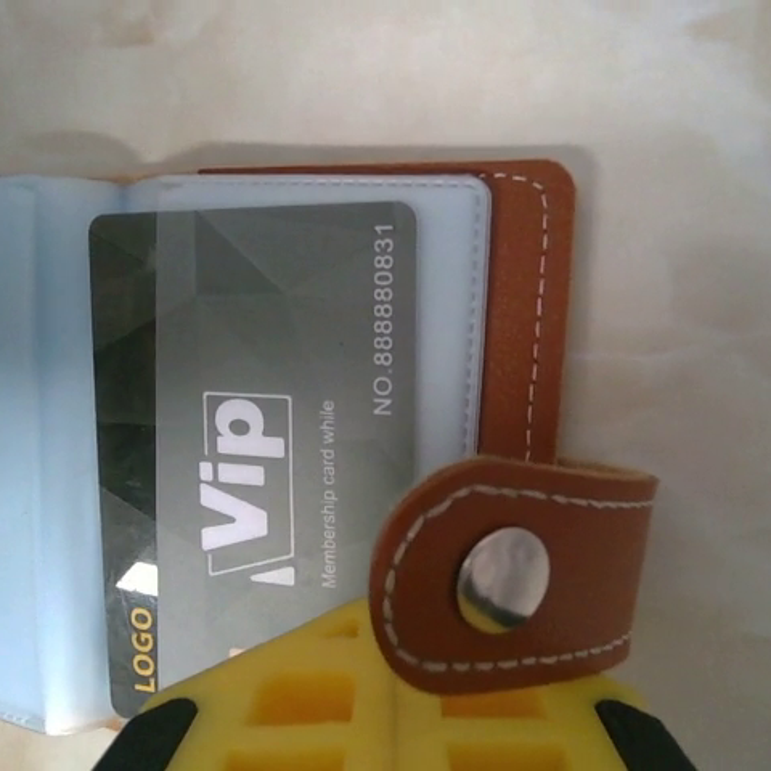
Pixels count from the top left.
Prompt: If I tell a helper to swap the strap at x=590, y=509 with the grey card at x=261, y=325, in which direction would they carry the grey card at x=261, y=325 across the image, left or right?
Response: Right.

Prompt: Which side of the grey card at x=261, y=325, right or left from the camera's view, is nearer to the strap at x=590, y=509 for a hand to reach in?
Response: Right.

